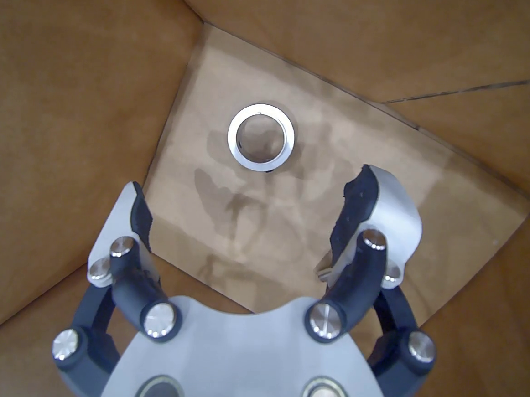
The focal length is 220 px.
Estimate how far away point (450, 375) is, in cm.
13.7
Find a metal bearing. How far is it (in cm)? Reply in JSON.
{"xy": [264, 109], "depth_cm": 15.3}
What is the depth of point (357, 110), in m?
0.151
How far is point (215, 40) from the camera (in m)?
0.159
